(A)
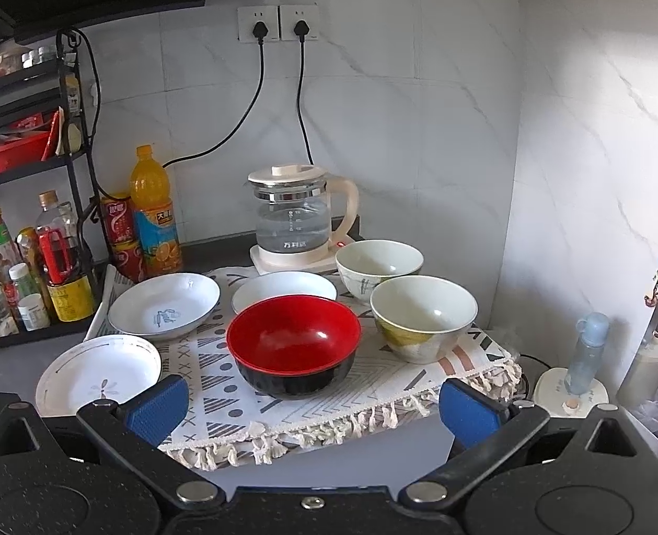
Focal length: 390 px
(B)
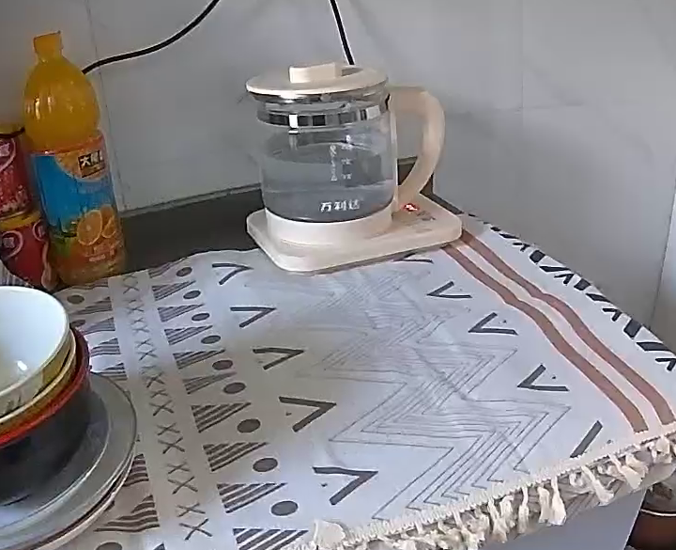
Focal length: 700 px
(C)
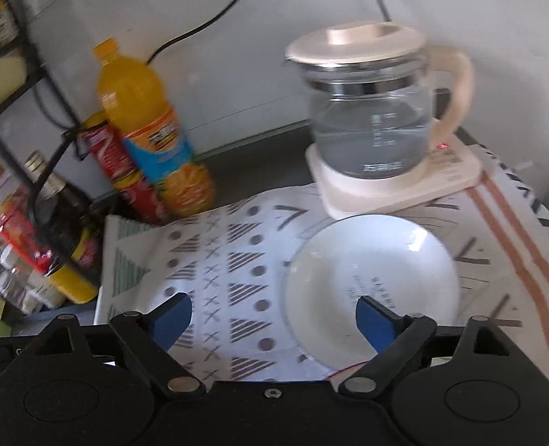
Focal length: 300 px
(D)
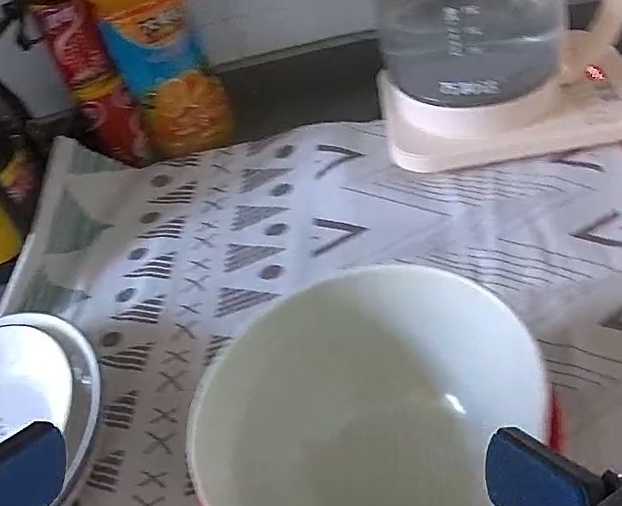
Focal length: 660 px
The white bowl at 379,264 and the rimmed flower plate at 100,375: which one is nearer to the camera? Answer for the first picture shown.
The rimmed flower plate.
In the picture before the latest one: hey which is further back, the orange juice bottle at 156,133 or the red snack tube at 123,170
The red snack tube.
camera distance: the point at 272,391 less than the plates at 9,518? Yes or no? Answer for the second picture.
No.
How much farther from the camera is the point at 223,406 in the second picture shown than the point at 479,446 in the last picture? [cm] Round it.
23 centimeters.
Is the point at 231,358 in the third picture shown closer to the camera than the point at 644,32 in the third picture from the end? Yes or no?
Yes.
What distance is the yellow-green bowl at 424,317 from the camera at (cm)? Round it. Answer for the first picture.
58 centimeters.
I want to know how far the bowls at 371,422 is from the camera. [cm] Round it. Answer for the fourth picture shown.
34 centimeters.
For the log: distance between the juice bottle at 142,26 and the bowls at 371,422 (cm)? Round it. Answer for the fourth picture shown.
38 centimeters.
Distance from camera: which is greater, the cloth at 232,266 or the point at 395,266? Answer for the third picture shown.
The cloth at 232,266.
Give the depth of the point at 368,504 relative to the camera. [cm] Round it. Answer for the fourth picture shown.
31 centimeters.
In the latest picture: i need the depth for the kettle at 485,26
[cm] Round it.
44 centimeters.
